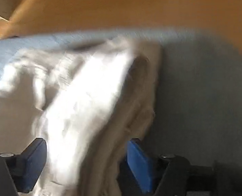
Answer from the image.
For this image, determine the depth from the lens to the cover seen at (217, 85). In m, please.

0.178 m.

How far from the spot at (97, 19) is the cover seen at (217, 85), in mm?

856 mm.

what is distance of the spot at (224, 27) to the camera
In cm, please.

69.4 cm.

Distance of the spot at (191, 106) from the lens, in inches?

7.1 in.

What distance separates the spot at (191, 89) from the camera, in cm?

18.5 cm.

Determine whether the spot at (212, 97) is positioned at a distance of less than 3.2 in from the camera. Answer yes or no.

No.

